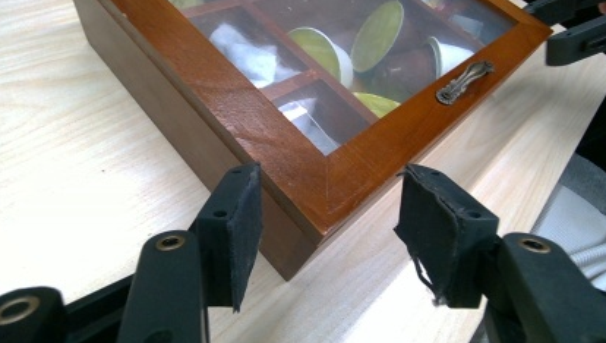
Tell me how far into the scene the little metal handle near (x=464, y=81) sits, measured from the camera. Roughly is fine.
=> 168 millimeters.
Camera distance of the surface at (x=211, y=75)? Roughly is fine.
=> 131 millimeters.
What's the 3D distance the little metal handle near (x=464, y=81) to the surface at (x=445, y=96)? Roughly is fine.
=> 19 millimeters.
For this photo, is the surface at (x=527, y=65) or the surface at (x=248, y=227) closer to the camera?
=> The surface at (x=248, y=227).
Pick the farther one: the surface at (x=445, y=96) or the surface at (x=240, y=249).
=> The surface at (x=445, y=96).
